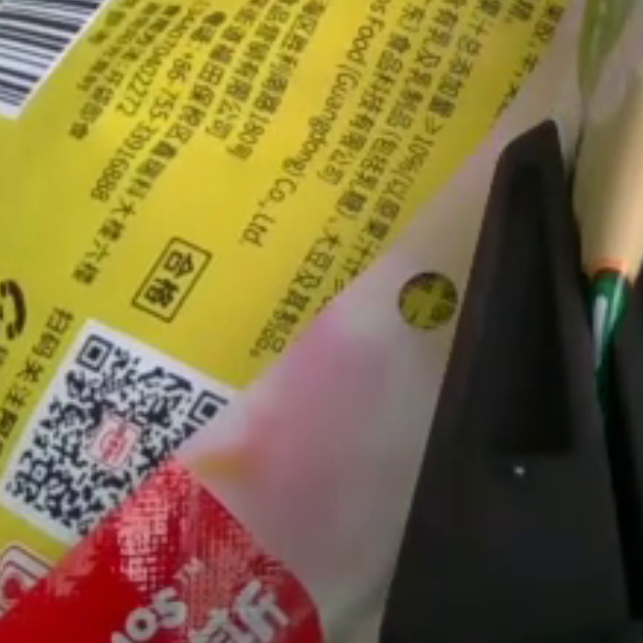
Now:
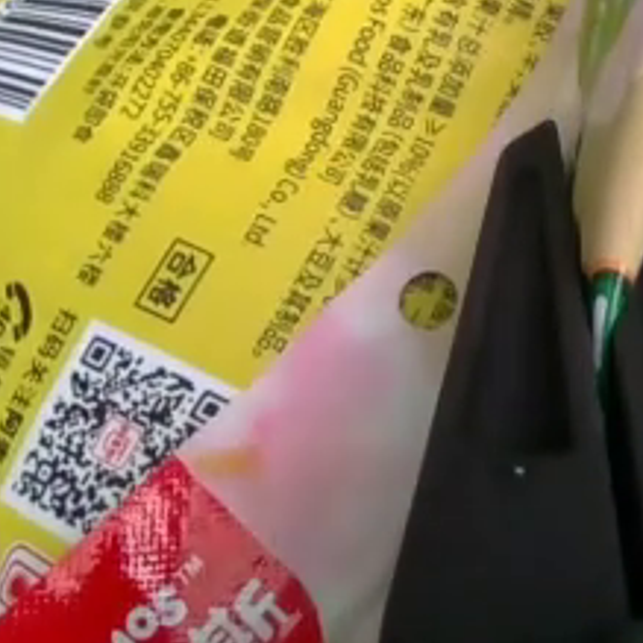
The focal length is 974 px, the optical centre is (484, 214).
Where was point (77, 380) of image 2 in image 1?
moved
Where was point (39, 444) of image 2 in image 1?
moved
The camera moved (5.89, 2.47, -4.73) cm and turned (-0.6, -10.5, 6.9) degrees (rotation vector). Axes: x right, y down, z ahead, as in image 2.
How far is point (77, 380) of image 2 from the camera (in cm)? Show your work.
In image 1: it moved, so can't triangulate
Depth by eye ≈ 11.1 cm
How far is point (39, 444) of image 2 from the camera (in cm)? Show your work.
In image 1: it moved, so can't triangulate
Depth by eye ≈ 11.0 cm
